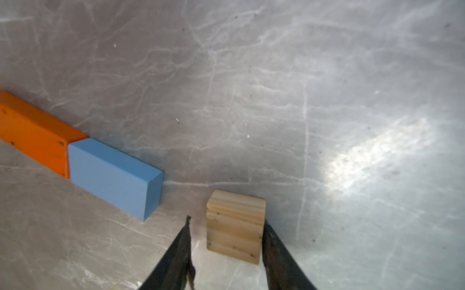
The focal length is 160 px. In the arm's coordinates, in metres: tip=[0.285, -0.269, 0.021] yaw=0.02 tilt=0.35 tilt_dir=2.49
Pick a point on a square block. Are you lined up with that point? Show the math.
Square block: pixel (235, 226)
Where the gripper would land: (228, 234)
Error right in the picture ≈ 0.006 m
Error up in the picture ≈ 0.013 m
Picture right, in the arm's axes = (cos(yaw), sin(yaw)) = (cos(0.02), sin(0.02)) = (1.000, 0.020)
Picture up, in the arm's axes = (-sin(yaw), cos(yaw)) = (-0.020, 1.000)
Move = error right × picture right + error up × picture up = 0.006 × (1.000, 0.020) + 0.013 × (-0.020, 1.000) = (0.006, 0.013) m
Goal = tip + move = (0.285, -0.269) + (0.006, 0.013) = (0.291, -0.256) m
Length of the move = √(0.006² + 0.013²) = 0.014 m
Lined up (within 0.02 m)? 0.014 < 0.02, so yes
